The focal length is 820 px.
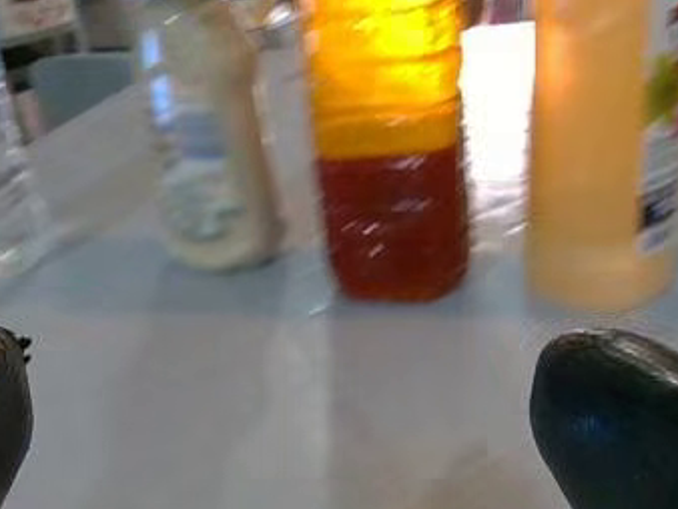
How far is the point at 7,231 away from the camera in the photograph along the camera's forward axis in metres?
0.39

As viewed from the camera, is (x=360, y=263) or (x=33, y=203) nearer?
(x=360, y=263)

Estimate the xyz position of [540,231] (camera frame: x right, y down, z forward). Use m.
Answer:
(0.072, -0.008, 0.310)

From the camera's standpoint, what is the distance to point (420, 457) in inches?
9.42

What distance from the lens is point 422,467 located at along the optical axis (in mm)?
235

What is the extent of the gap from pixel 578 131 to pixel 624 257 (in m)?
0.05

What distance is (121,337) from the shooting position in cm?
32.6

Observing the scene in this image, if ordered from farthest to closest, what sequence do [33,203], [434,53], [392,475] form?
[33,203], [434,53], [392,475]

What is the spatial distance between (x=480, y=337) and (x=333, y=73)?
10.6 centimetres

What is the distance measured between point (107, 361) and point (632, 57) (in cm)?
20.9

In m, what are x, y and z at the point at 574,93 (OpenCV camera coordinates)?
(0.074, -0.051, 0.279)

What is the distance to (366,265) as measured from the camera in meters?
0.32

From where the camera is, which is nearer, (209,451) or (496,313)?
(209,451)

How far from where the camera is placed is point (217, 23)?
329 mm

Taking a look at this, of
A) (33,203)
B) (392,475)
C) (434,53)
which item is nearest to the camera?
(392,475)

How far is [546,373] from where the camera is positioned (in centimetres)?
10.3

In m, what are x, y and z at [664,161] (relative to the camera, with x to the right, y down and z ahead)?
(0.104, -0.029, 0.283)

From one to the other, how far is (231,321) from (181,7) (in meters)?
0.12

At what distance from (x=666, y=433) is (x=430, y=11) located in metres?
0.23

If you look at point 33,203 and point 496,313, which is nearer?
point 496,313

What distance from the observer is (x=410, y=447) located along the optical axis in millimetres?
244

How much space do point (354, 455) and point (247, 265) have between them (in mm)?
142

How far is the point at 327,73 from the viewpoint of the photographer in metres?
0.29
